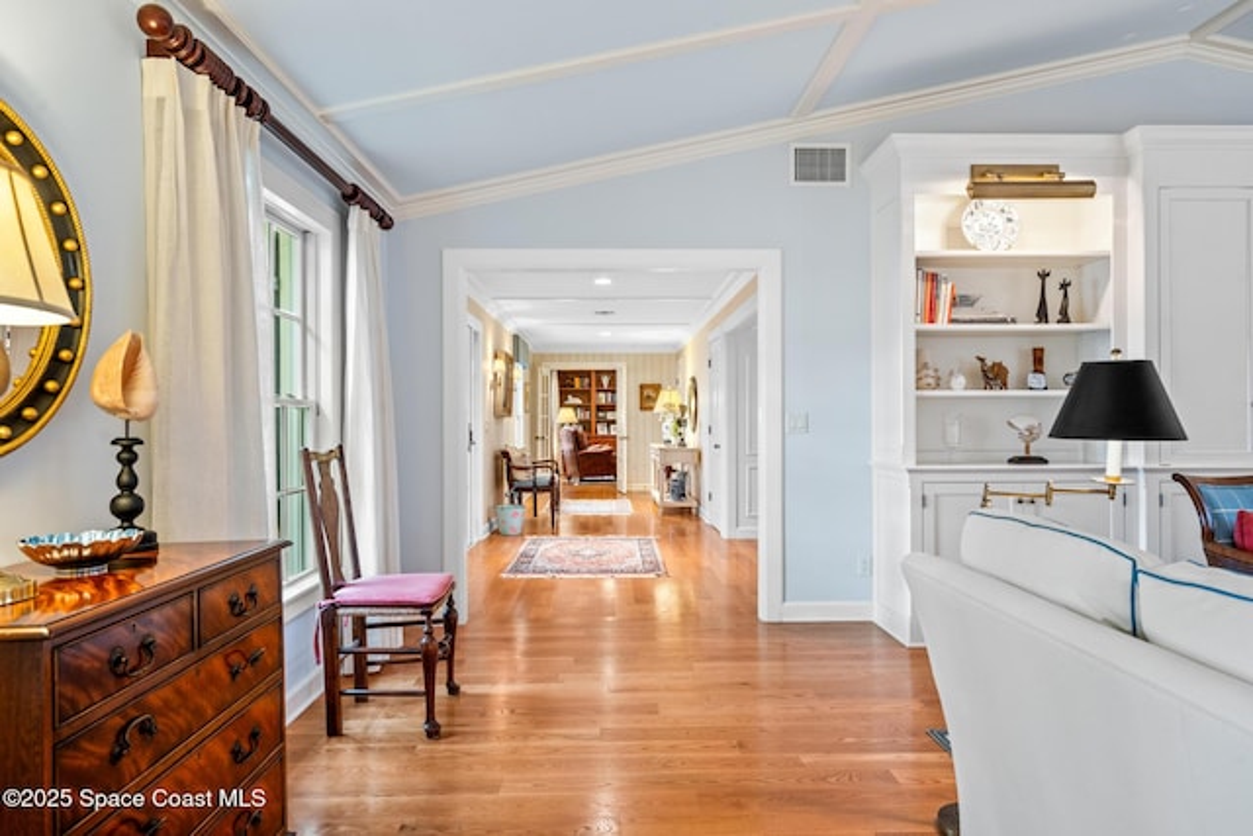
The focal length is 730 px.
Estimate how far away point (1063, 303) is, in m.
4.113
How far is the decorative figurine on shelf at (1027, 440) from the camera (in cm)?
394.3
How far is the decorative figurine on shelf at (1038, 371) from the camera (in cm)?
407.8
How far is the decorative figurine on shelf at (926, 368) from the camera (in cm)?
411.3
